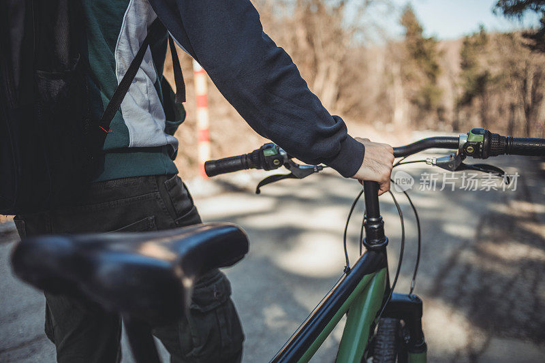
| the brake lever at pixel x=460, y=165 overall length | 0.15 meters. |
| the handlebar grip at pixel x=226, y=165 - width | 0.03 meters. |
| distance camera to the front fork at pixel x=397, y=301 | 1.06 meters. |
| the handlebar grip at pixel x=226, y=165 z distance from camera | 1.05 meters. |
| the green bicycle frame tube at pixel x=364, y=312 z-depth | 0.96 meters. |
